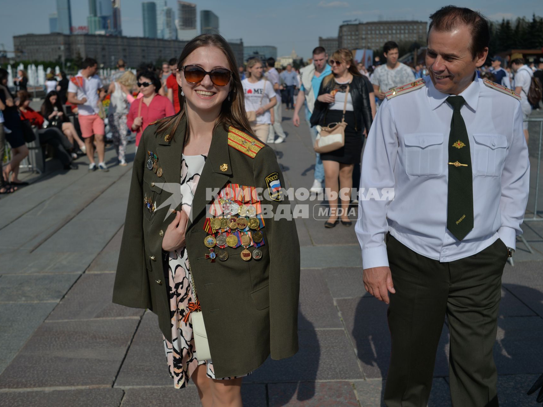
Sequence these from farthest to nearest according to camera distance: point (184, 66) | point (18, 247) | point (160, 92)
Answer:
point (160, 92), point (18, 247), point (184, 66)

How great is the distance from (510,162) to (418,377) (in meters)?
0.99

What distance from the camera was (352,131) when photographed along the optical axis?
616 centimetres

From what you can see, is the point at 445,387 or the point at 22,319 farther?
the point at 22,319

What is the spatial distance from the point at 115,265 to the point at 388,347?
8.94 ft

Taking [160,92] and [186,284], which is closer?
[186,284]

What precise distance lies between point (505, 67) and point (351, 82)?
1558 inches

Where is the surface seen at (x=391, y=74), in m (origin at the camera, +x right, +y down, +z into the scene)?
(1.93, -2.08, 9.17)

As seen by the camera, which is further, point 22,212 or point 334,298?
point 22,212

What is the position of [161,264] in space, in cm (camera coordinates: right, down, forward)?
(-43, 24, 223)

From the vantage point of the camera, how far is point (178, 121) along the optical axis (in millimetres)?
2297

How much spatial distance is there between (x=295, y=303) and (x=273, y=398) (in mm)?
1098

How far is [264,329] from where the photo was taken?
220 cm

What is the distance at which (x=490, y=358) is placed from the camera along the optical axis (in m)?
2.33

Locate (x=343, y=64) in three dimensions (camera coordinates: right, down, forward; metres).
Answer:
(0.76, -1.48, 6.02)

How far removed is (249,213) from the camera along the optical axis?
2131 millimetres

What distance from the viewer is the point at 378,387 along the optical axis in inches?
124

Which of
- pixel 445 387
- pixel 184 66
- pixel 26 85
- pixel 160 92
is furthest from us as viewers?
pixel 26 85

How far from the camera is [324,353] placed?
3531 millimetres

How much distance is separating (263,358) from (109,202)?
19.9 ft

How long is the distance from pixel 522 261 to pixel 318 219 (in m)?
2.41

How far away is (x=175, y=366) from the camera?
7.77 feet

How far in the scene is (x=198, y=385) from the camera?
2.46 meters
